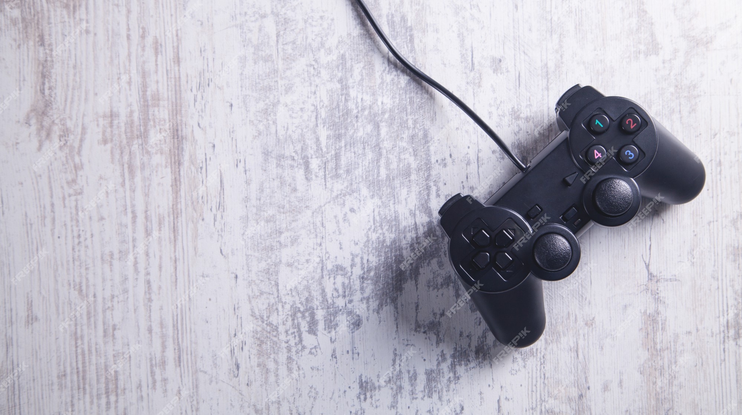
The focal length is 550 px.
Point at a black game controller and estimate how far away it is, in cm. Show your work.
Location: (563, 207)
Edges: (472, 293), (654, 120)
Apparent size = √((654 - 472)² + (293 - 120)²) = 251 px
Actual size ≈ 14.9 cm
Distance = focal length × actual size / apparent size = 550 × 14.9 / 251 = 32.6 cm
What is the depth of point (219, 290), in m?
0.37
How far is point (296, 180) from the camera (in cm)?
37.3
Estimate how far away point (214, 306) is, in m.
0.37
